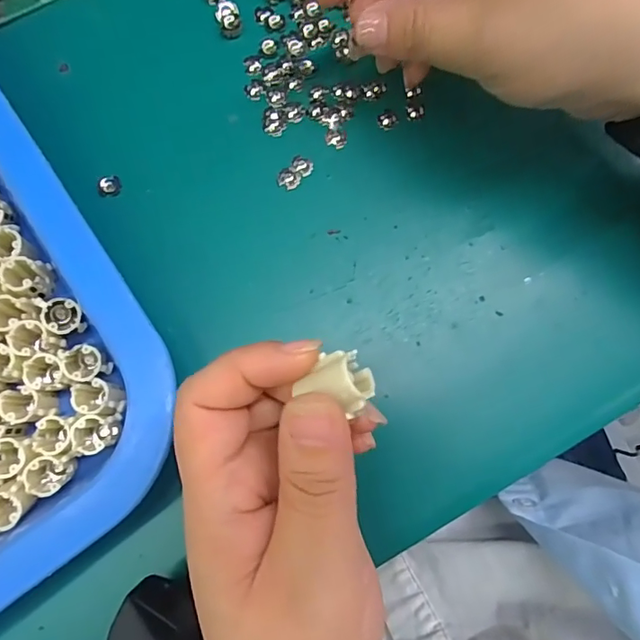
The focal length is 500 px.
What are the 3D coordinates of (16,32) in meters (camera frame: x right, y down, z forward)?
(-0.149, -0.141, 0.248)

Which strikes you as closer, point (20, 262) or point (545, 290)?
point (20, 262)

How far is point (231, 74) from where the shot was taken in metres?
0.247

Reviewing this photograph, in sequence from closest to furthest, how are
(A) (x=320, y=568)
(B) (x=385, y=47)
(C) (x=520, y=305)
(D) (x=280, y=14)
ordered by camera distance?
(A) (x=320, y=568)
(B) (x=385, y=47)
(C) (x=520, y=305)
(D) (x=280, y=14)

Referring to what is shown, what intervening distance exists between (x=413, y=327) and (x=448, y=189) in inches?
2.69

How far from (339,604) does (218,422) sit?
0.194 feet

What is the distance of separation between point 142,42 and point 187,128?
2.02 inches

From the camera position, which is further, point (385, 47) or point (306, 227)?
point (306, 227)

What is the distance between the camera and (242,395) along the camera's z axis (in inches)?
5.88

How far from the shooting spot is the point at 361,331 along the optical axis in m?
0.222

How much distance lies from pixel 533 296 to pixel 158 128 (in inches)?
7.54

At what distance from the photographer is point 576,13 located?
0.517 ft

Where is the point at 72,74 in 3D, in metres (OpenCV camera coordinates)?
(-0.120, -0.119, 0.244)

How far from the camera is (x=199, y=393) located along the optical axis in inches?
5.88

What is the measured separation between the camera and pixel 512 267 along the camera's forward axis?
22.9 centimetres

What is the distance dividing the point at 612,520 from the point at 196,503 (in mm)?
204

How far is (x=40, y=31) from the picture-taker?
0.248 m

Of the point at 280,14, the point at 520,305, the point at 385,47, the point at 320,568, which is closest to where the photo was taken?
the point at 320,568

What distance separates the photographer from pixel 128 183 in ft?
0.769

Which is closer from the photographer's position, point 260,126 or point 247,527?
point 247,527

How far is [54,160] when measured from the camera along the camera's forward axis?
0.759 ft

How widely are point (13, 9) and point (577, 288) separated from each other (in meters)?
0.304

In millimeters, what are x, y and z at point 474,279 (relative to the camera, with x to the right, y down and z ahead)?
(69, -18, 228)
